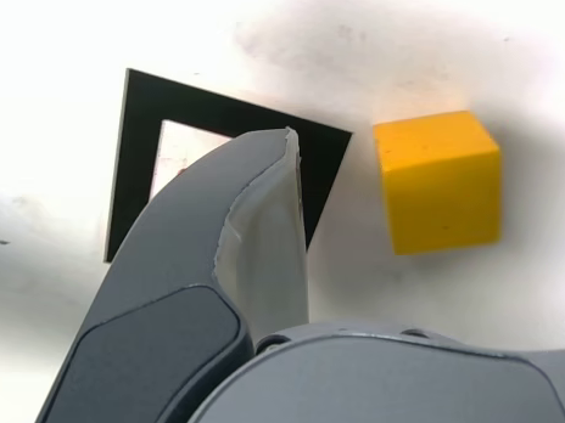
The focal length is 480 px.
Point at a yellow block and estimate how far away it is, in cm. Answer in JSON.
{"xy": [438, 159], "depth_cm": 16.4}
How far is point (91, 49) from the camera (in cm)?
19.1
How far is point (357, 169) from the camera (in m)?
0.21
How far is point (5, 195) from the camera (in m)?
0.23
